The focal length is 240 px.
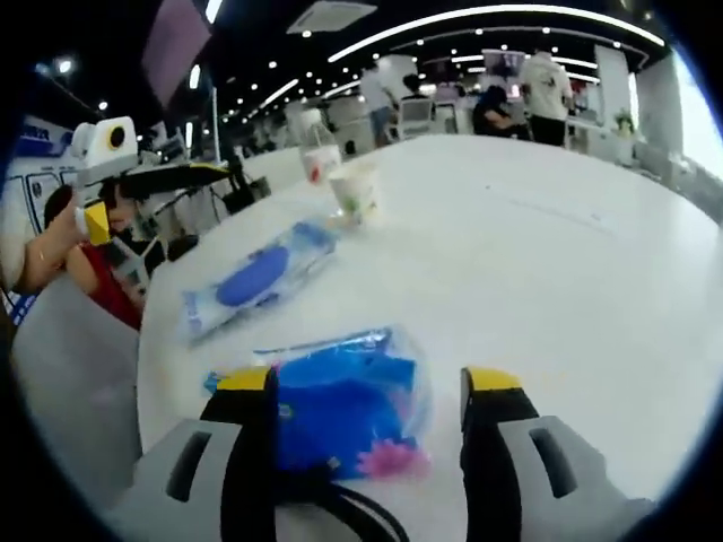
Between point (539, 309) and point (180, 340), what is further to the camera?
point (180, 340)

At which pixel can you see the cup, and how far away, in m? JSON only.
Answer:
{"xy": [354, 192], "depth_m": 0.279}

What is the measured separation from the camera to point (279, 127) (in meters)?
3.842

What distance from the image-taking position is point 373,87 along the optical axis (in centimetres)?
268.6

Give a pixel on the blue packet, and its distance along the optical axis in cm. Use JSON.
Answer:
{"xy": [339, 400], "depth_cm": 11.6}

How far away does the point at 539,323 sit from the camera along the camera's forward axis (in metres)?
0.146

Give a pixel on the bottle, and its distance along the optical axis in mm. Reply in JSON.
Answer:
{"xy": [320, 157], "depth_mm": 316}

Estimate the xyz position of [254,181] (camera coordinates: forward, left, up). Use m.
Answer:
(1.722, 0.908, 0.698)

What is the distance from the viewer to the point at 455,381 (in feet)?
0.437

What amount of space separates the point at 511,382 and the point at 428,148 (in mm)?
758

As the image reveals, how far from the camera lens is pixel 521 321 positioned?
153 millimetres

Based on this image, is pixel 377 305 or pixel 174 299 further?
pixel 174 299

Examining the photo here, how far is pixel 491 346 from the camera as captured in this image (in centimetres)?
14.5

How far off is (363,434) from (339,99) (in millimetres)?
4954

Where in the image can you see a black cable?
(339, 515)

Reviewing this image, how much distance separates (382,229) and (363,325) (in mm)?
155

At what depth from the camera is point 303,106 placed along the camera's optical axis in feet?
12.481

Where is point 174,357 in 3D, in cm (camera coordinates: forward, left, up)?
(19.3, 21.7, -10.3)

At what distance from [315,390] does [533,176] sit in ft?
1.667

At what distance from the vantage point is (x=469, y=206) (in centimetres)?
31.3

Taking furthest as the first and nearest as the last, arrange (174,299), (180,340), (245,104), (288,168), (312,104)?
1. (312,104)
2. (245,104)
3. (288,168)
4. (174,299)
5. (180,340)

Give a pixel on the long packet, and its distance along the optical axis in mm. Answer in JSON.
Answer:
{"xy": [253, 277], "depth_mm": 261}
